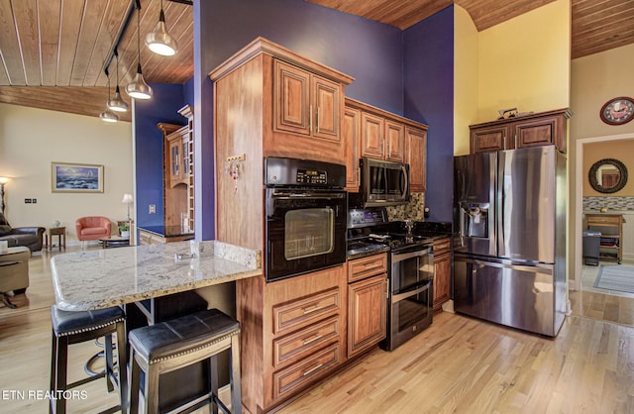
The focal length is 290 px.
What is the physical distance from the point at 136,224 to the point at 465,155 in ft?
15.7

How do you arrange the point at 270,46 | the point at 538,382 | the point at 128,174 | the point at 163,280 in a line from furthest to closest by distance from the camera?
the point at 128,174
the point at 538,382
the point at 270,46
the point at 163,280

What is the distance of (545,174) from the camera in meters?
2.87

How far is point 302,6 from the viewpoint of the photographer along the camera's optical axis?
2.85m

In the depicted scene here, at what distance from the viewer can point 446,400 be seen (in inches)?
79.2

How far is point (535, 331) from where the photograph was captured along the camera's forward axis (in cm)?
294

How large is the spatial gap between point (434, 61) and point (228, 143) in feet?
10.0

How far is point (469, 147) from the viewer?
12.6ft

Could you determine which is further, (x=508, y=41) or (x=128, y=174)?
(x=128, y=174)

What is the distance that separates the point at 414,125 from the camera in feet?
11.7

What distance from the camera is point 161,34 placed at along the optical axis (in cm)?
221

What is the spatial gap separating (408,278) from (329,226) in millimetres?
1185

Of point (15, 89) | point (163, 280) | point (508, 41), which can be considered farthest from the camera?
point (15, 89)

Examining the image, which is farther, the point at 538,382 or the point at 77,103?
the point at 77,103

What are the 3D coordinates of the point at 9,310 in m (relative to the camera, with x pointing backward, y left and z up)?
(-3.44, 3.63, -1.22)

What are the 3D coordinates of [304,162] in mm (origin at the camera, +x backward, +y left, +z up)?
(-1899, 81, 287)

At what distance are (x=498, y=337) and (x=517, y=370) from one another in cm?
63

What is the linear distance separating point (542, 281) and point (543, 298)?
0.16 m

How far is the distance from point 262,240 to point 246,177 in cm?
43

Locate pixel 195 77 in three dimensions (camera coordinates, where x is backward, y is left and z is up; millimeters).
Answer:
(-2225, 925, 986)

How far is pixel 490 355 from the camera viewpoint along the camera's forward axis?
2.60 metres

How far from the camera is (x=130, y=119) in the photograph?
8.28 metres

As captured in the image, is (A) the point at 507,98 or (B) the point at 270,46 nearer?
(B) the point at 270,46
